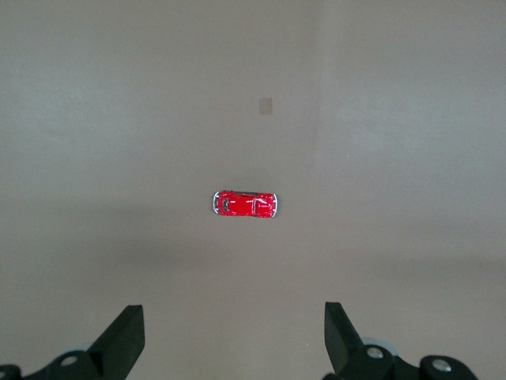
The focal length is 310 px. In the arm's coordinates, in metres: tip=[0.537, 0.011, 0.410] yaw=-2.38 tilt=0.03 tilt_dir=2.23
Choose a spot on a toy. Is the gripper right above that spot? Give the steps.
Toy: pixel (246, 203)
Going straight down, the gripper lands at: (250, 201)
Gap right in the image ≈ -0.008 m
Gap up in the image ≈ -0.002 m
Image right, in the arm's axes = (cos(yaw), sin(yaw)) = (cos(-2.38), sin(-2.38)) = (-0.724, -0.690)
Image up, in the arm's axes = (-sin(yaw), cos(yaw)) = (0.690, -0.724)
Move = gap right × image right + gap up × image up = -0.008 × (-0.724, -0.690) + (-0.002) × (0.690, -0.724) = (0.004, 0.007) m
New position = tip + move = (0.537, 0.011) + (0.004, 0.007) = (0.541, 0.018) m
Length of the move = √(0.004² + 0.007²) = 0.008 m
Lined up (within 0.02 m)? 0.008 < 0.02, so yes
